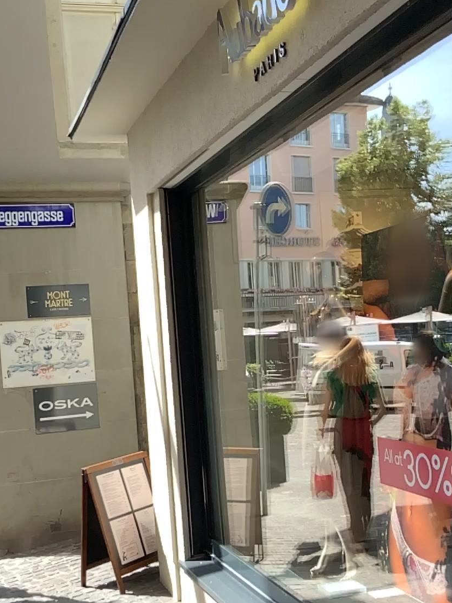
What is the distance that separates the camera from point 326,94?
10.5 feet

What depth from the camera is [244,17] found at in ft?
11.1

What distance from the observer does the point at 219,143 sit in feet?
12.9

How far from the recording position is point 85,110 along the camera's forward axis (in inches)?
191

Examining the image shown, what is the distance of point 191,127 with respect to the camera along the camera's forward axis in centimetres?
438

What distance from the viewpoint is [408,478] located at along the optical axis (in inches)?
111

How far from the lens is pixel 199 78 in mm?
4220

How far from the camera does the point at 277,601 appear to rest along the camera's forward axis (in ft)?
13.4

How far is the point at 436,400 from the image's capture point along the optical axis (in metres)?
3.47

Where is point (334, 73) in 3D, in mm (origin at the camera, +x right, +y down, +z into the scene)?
(367, -769, 3017)
